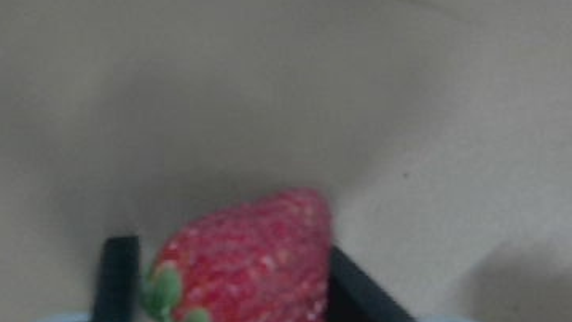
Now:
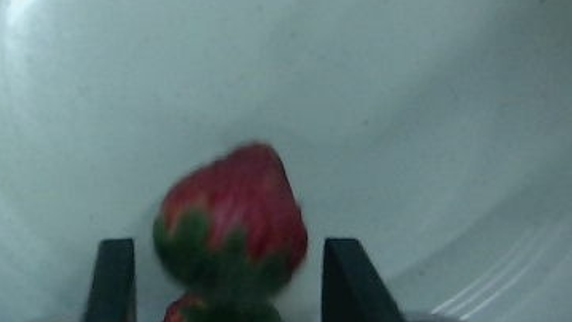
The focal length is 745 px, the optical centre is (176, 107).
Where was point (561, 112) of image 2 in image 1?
out of view
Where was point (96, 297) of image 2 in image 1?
on the gripper
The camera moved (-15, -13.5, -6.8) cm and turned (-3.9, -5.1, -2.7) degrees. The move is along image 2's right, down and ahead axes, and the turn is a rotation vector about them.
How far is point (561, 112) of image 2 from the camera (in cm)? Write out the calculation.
Match in image 1: out of view, so can't triangulate
Estimated depth ≈ 15.1 cm
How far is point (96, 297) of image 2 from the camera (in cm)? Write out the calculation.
Match in image 1: it moves with the camera, so can't triangulate
Estimated depth ≈ 12.8 cm
